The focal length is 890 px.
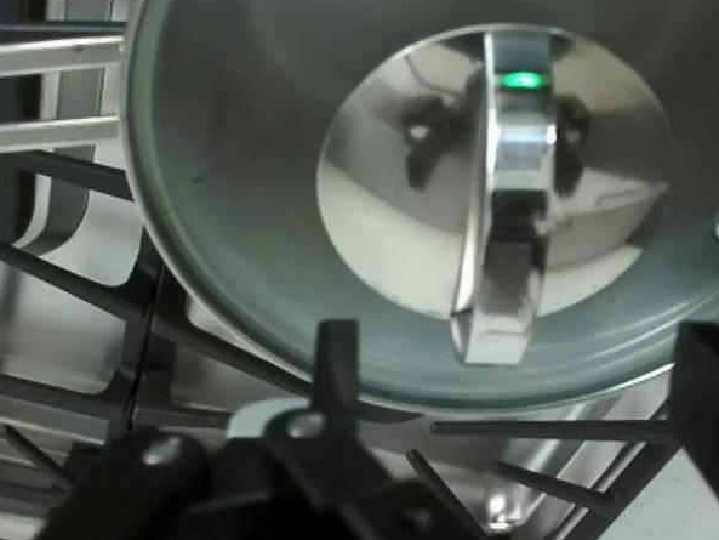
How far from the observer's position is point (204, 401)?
18.94 inches

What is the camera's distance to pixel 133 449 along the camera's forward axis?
11.4 centimetres

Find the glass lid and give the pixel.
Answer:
(246, 81)

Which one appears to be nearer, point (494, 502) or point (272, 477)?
point (272, 477)

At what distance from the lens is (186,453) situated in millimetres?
114

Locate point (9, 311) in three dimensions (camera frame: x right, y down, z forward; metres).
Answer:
(-0.185, 0.022, 0.467)

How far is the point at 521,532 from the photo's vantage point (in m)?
0.569

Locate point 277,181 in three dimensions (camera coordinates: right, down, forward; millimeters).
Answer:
(-19, -21, 207)

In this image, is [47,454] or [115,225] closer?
[115,225]

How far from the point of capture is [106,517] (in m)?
0.102

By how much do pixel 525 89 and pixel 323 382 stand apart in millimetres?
77

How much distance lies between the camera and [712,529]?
57.1 centimetres

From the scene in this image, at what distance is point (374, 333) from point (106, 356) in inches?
11.48

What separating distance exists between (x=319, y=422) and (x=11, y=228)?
0.341 meters

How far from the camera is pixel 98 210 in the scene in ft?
1.409

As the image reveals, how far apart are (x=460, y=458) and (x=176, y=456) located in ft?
1.390

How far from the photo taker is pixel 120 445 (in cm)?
11.7
